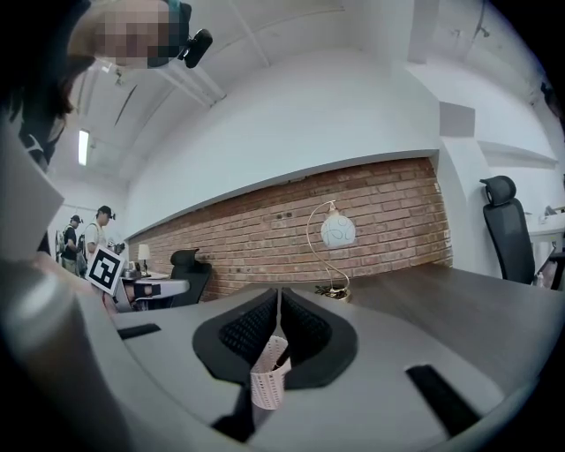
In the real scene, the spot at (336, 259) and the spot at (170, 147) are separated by 254.6 centimeters, point to point.
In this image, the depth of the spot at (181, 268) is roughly 102.9 centimeters.
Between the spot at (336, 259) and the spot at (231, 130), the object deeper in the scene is the spot at (231, 130).
